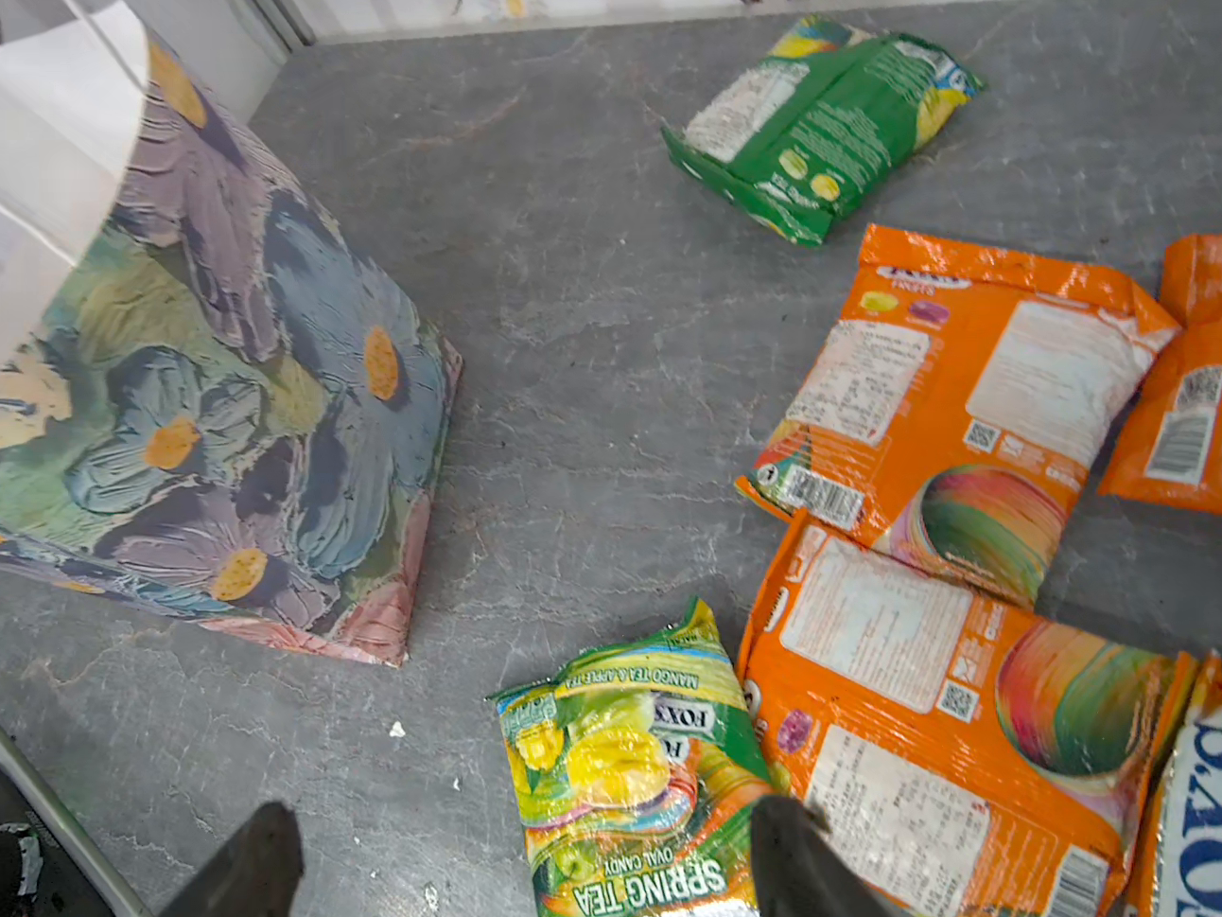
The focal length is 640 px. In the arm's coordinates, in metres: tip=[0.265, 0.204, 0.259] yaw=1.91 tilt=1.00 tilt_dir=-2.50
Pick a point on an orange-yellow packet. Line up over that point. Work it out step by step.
Orange-yellow packet: pixel (968, 730)
Going straight down, the gripper lands at: (735, 824)
Gap right in the image ≈ 0.097 m
Gap up in the image ≈ 0.031 m
Image right, in the arm's axes = (cos(yaw), sin(yaw)) = (cos(1.91), sin(1.91)) = (-0.333, 0.943)
Image up, in the arm's axes = (-sin(yaw), cos(yaw)) = (-0.943, -0.333)
Move = gap right × image right + gap up × image up = 0.097 × (-0.333, 0.943) + 0.031 × (-0.943, -0.333) = (-0.062, 0.081) m
New position = tip + move = (0.265, 0.204) + (-0.062, 0.081) = (0.203, 0.285) m
Length of the move = √((-0.062)² + 0.081²) = 0.102 m
Lined up before the move (within 0.02 m)? 0.102 ≥ 0.02, so no
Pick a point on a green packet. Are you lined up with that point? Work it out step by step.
Green packet: pixel (811, 127)
Going straight down, the gripper lands at: (735, 824)
Gap right in the image ≈ 0.100 m
Gap up in the image ≈ 0.340 m
Image right, in the arm's axes = (cos(yaw), sin(yaw)) = (cos(1.91), sin(1.91)) = (-0.333, 0.943)
Image up, in the arm's axes = (-sin(yaw), cos(yaw)) = (-0.943, -0.333)
Move = gap right × image right + gap up × image up = 0.100 × (-0.333, 0.943) + 0.340 × (-0.943, -0.333) = (-0.354, -0.019) m
New position = tip + move = (0.265, 0.204) + (-0.354, -0.019) = (-0.089, 0.185) m
Length of the move = √((-0.354)² + (-0.019)²) = 0.355 m
Lined up (within 0.02 m)? 0.355 ≥ 0.02, so no
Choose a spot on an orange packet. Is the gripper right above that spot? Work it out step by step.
Orange packet: pixel (987, 351)
Going straight down, the gripper lands at: (735, 824)
Gap right in the image ≈ 0.146 m
Gap up in the image ≈ 0.184 m
Image right, in the arm's axes = (cos(yaw), sin(yaw)) = (cos(1.91), sin(1.91)) = (-0.333, 0.943)
Image up, in the arm's axes = (-sin(yaw), cos(yaw)) = (-0.943, -0.333)
Move = gap right × image right + gap up × image up = 0.146 × (-0.333, 0.943) + 0.184 × (-0.943, -0.333) = (-0.222, 0.076) m
New position = tip + move = (0.265, 0.204) + (-0.222, 0.076) = (0.043, 0.280) m
Length of the move = √((-0.222)² + 0.076²) = 0.235 m
Lined up (within 0.02 m)? 0.235 ≥ 0.02, so no
